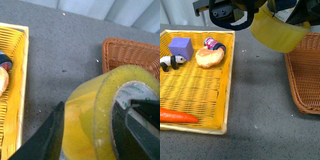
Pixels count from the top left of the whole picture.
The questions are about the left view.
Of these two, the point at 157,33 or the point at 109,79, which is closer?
the point at 109,79

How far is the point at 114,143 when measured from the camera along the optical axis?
8.5 centimetres

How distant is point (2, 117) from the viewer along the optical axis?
0.867 ft

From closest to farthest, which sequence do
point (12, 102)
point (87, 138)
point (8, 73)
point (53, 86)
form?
point (87, 138), point (12, 102), point (8, 73), point (53, 86)

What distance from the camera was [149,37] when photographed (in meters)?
0.504

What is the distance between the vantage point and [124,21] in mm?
434

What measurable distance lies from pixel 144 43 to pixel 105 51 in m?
0.136

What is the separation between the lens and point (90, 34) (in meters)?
0.459

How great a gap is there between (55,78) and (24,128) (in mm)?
139

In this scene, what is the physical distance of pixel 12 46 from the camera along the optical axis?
0.307 meters

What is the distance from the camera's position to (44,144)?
6.2cm

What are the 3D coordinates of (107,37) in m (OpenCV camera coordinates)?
(0.099, -0.152, 0.481)

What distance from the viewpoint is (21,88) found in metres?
0.250

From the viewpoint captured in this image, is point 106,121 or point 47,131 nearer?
point 47,131

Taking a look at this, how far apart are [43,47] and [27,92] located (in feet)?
0.460

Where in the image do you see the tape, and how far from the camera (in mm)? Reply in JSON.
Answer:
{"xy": [83, 113], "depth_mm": 97}

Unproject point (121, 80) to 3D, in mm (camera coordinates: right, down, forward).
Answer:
(34, 0, 110)

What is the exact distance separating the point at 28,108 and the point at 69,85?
0.383 ft
